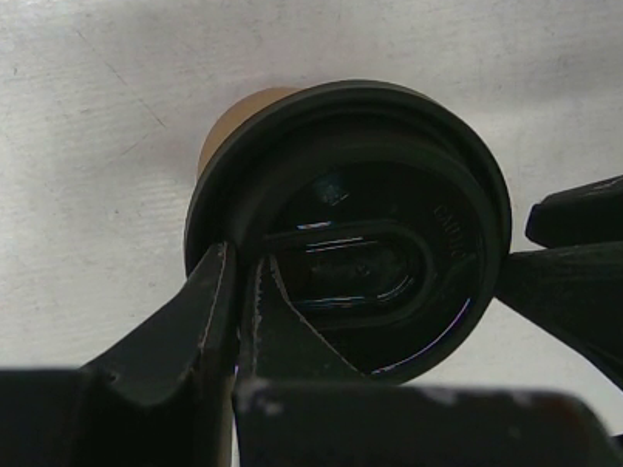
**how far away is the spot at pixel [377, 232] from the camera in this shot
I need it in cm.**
14.9 centimeters.

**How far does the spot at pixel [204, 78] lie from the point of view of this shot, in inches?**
8.9 inches.

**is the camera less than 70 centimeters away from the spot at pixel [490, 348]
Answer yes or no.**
Yes.

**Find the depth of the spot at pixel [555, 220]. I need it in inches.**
7.2 inches.

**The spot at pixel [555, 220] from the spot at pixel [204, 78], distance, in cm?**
13.2 centimeters.

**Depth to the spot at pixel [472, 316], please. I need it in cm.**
16.4 centimeters.

